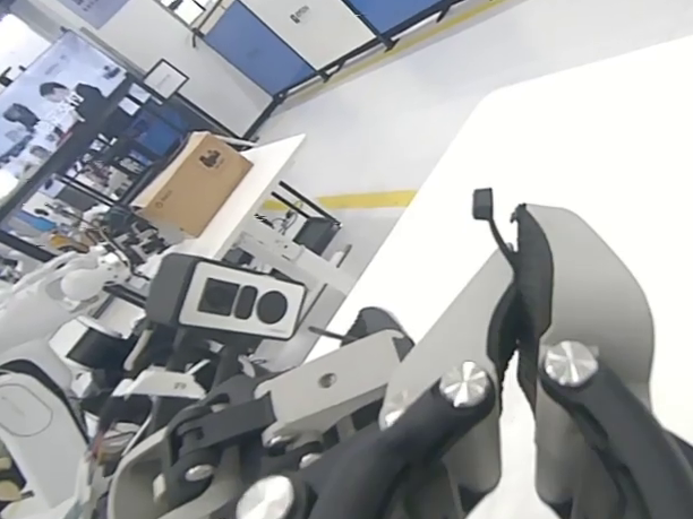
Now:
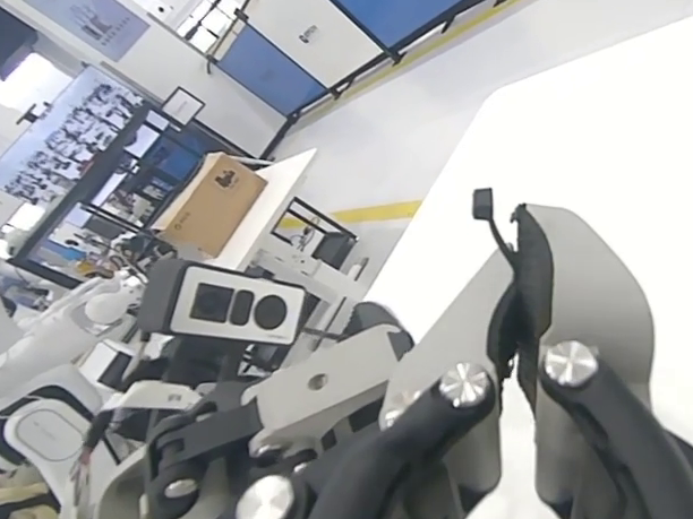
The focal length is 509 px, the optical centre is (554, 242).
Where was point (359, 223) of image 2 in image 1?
[343, 209]
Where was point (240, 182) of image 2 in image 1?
[225, 163]
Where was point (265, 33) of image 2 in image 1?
[254, 9]
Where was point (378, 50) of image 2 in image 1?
[371, 35]
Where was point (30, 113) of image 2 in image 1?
[3, 76]
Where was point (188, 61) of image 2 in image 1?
[173, 33]
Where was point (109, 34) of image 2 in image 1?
out of view
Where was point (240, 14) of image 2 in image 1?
out of view
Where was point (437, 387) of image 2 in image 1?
on the gripper
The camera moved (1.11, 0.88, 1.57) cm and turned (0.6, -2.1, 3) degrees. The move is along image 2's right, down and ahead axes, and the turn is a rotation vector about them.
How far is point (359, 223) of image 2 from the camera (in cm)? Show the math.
In image 1: (343, 209)
Lens distortion: small
Corrected for the turn = (343, 209) rotated by (-0.6, 2.1, -3) degrees = (363, 225)
Disparity in x = 363 - 359 = 4 px, too small to triangulate
Depth by eye ≈ 284.5 cm
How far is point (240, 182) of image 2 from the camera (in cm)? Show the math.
In image 1: (225, 163)
Lens distortion: small
Corrected for the turn = (225, 163) rotated by (-0.6, 2.1, -3) degrees = (248, 187)
Disparity in x = 248 - 240 = 8 px, too small to triangulate
Depth by eye ≈ 158.3 cm
